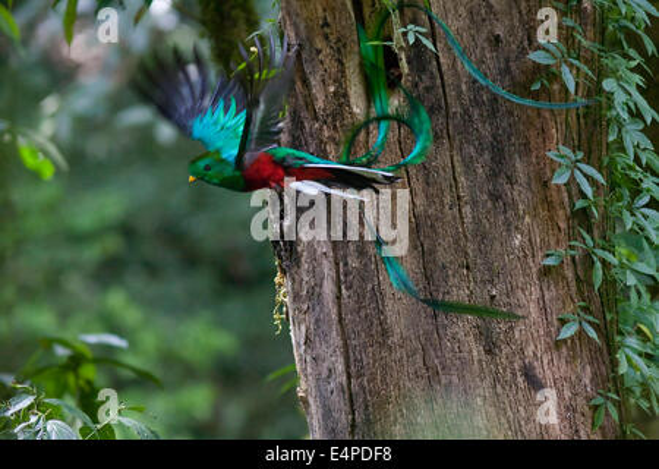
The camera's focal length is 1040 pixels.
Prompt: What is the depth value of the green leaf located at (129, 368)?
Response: 164.1 cm

